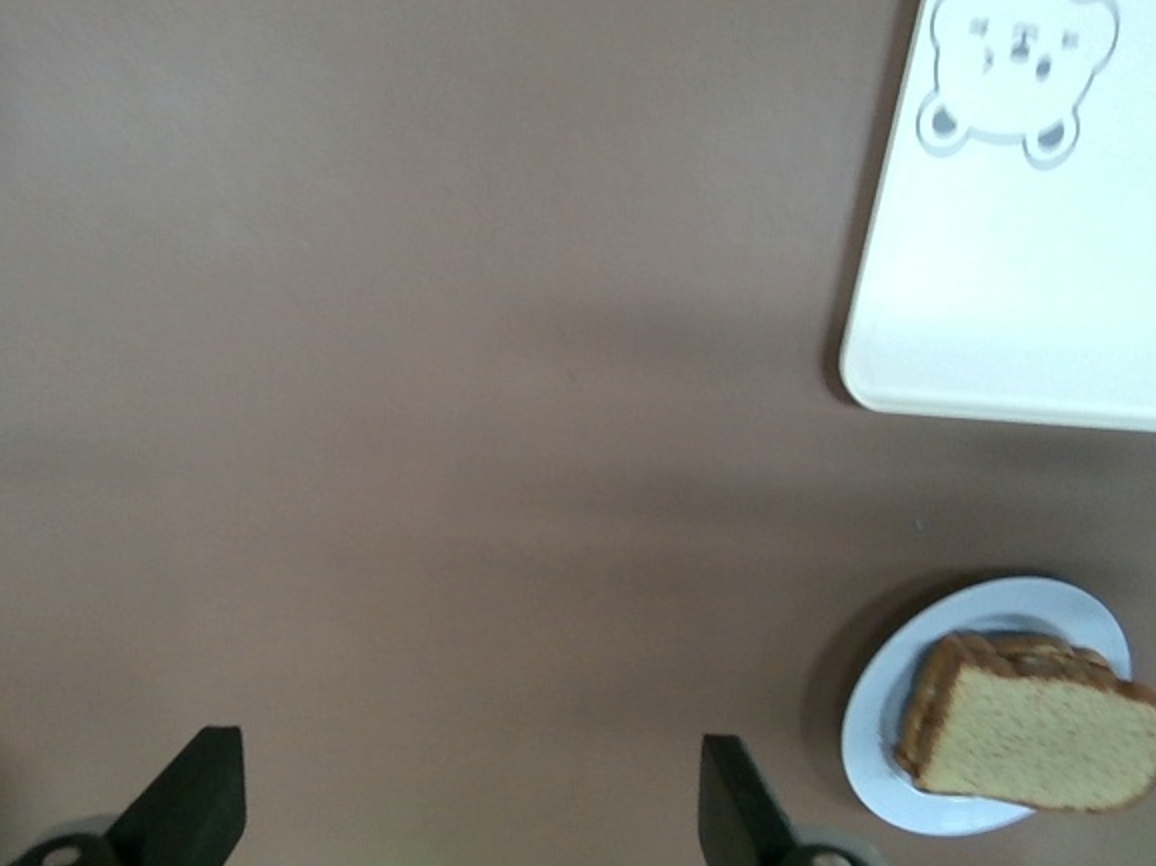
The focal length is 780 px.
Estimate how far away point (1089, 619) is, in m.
0.54
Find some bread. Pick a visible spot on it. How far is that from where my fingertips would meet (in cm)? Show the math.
Where the fingertips would meet: pixel (473, 776), depth: about 16.4 cm
Bread: pixel (1021, 719), depth: about 51.7 cm
Ahead = object depth - fingertip depth = 51.7 - 16.4 = 35.3 cm
Right of the fingertips: about 34.6 cm
Down from the fingertips: about 9.7 cm
Total distance = sqrt(ahead^2 + right^2 + down^2) = sqrt(35.3^2 + 34.6^2 + 9.7^2) = 50.4 cm
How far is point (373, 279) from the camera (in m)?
0.44
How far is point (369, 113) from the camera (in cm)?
41.5
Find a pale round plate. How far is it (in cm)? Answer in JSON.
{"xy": [1039, 605], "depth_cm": 53.8}
